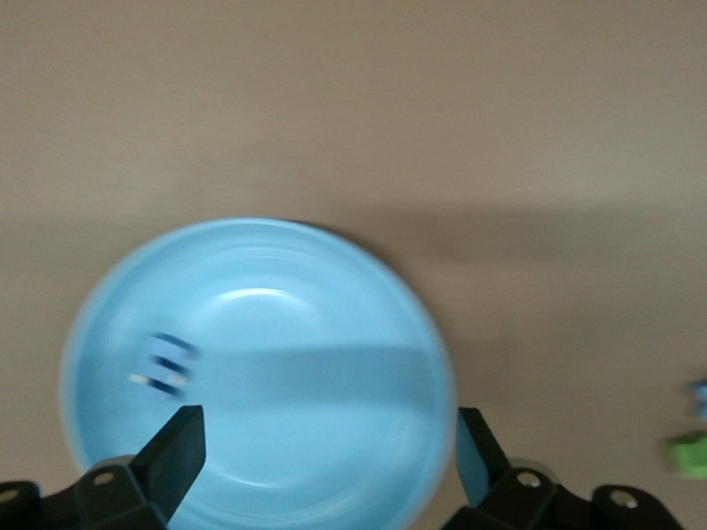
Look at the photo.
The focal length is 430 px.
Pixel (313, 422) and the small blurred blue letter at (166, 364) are eighty-seven millimetres apart.
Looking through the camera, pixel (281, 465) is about two hundred forty-four millimetres away.
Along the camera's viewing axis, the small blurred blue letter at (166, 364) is two hundred thirty-four millimetres out.
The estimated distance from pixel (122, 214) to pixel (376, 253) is one hundred forty-one millimetres.
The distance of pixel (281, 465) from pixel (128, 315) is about one hundred nineteen millimetres.
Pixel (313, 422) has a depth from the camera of two hundred forty-two millimetres.
